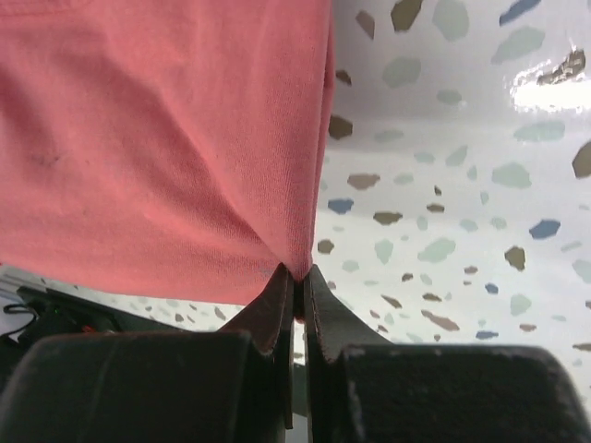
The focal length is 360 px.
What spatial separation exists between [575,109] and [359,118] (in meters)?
0.10

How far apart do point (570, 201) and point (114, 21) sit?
250 millimetres

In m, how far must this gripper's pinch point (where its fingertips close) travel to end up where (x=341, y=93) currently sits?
0.11

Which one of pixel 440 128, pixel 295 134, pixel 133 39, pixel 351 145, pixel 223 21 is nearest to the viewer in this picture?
pixel 295 134

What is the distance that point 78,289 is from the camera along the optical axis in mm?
497

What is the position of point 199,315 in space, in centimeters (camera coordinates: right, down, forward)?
(-11.9, 10.1, 41.6)

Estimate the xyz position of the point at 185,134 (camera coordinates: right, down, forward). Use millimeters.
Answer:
(-56, -44, 172)

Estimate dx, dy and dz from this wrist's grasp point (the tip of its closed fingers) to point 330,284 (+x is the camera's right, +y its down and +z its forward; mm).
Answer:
(24, 30, 152)

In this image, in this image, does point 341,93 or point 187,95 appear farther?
point 341,93

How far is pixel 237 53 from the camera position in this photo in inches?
5.72

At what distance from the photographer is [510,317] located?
0.25 m

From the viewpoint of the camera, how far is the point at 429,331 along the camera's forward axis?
0.957ft

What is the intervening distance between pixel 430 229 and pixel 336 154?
0.08m

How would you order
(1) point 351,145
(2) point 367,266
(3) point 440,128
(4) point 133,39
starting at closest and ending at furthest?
(4) point 133,39, (3) point 440,128, (1) point 351,145, (2) point 367,266

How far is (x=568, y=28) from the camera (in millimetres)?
149

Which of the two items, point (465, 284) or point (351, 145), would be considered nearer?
point (351, 145)

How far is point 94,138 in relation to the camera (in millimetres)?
192

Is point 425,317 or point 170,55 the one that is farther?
point 425,317

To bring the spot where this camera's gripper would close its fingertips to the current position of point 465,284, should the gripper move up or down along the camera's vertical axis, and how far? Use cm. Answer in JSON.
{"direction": "down", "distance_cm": 2.2}

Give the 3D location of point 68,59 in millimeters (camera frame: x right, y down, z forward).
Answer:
(-123, -88, 188)

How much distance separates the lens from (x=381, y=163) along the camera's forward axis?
21.8 centimetres

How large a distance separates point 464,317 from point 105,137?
0.27m

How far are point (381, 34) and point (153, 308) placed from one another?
0.40m

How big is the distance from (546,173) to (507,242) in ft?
0.16

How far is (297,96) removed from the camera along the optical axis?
0.415ft

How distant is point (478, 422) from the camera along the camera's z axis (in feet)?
0.10

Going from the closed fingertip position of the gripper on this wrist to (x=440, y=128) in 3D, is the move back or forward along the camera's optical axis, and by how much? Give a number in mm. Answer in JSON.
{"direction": "forward", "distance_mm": 44}
